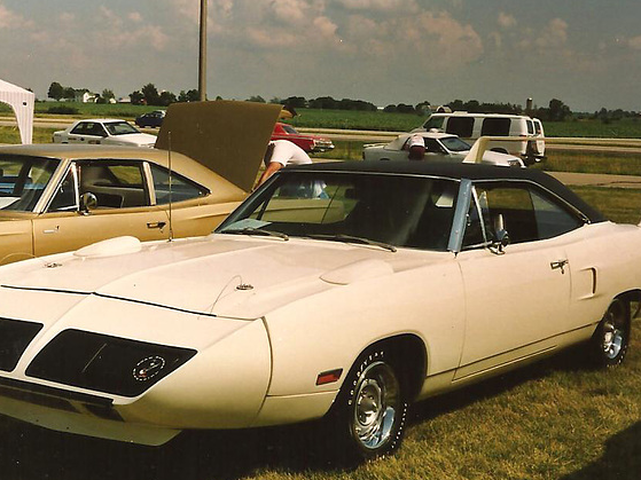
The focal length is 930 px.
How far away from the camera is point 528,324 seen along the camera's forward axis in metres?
4.87

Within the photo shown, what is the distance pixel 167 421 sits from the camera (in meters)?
3.42

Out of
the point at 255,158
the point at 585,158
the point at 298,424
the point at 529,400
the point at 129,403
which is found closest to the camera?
the point at 129,403

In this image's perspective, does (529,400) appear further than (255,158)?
No

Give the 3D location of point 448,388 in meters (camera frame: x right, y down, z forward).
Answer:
(0.62, 0.72, 4.47)

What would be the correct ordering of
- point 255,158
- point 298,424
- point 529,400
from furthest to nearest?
point 255,158
point 529,400
point 298,424

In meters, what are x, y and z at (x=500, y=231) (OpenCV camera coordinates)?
(0.95, -0.04, 4.87)

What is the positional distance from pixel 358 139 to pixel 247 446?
43.8 meters

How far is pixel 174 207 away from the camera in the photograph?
7.20 meters

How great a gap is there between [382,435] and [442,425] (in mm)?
700

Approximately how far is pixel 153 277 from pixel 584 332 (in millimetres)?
2762

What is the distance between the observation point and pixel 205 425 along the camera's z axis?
3.51 metres

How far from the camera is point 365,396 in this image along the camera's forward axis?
4.04 meters

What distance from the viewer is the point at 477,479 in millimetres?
4053

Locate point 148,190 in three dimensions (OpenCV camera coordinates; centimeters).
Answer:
(-133, -38, 713)

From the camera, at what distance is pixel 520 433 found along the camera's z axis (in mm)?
4693

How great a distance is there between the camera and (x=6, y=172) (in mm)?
6818

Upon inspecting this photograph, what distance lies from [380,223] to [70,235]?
8.50 ft

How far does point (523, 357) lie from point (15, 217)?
139 inches

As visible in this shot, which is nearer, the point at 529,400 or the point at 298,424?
the point at 298,424

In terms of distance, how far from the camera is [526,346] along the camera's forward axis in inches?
193

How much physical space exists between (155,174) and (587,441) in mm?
3979
